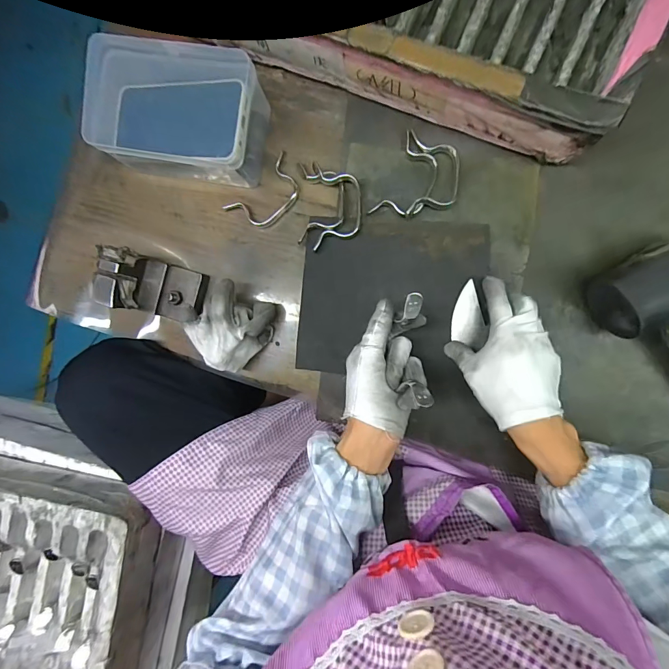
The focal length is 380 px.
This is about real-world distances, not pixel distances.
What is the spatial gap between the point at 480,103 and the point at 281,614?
0.480 m

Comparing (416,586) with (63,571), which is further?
(63,571)

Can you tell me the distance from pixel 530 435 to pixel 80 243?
558 millimetres

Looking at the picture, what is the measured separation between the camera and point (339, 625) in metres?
0.235

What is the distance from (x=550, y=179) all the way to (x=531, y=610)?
40.0 centimetres

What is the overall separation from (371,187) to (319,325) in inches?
6.76

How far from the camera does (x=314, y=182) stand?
1.457ft

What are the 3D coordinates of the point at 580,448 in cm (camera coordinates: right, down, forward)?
(21.0, 9.8, 32.1)

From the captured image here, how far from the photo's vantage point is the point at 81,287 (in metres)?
0.486

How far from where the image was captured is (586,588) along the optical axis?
225 mm

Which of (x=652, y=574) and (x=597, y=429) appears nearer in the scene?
(x=652, y=574)

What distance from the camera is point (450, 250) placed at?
412mm

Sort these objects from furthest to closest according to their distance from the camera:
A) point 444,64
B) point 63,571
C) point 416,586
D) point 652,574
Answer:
point 63,571, point 444,64, point 652,574, point 416,586

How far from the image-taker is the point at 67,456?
540 millimetres

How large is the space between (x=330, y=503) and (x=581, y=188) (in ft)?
1.361

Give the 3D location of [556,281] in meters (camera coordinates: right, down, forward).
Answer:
(0.243, -0.058, 0.411)

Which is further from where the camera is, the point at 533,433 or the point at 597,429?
the point at 597,429

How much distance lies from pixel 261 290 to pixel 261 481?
0.225 meters

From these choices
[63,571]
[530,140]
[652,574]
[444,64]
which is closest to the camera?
[652,574]

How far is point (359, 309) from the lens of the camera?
430 millimetres

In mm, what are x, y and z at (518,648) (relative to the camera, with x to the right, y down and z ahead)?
(90, 153, 183)

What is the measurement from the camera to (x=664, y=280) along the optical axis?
13.21 inches

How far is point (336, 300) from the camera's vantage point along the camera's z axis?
433 millimetres
